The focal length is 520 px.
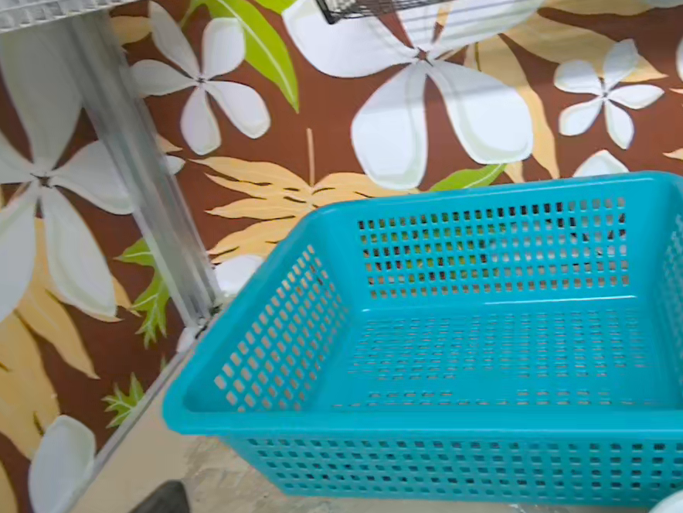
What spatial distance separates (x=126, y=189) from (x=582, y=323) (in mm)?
487

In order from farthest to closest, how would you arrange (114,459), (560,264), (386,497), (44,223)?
(44,223)
(114,459)
(560,264)
(386,497)

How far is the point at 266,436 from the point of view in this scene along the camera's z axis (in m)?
0.302

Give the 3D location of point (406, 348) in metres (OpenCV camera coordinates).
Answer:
(0.063, 0.078, 0.478)

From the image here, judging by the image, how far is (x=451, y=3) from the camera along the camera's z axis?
447 millimetres

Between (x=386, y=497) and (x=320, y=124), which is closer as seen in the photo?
(x=386, y=497)

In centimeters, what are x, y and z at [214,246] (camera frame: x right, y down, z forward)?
(-14.1, -1.4, 66.6)

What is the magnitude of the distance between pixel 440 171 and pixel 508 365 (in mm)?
206

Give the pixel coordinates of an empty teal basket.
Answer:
(474, 420)

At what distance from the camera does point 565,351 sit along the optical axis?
16.02 inches

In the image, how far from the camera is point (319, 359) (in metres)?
0.472

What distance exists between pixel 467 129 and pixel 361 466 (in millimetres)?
313

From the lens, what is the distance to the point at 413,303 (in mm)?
517

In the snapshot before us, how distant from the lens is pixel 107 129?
1.911 feet

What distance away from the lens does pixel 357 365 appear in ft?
1.570

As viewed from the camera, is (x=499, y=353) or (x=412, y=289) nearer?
(x=499, y=353)

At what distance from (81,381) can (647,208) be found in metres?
0.535

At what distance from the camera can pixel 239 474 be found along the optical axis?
42.4 cm
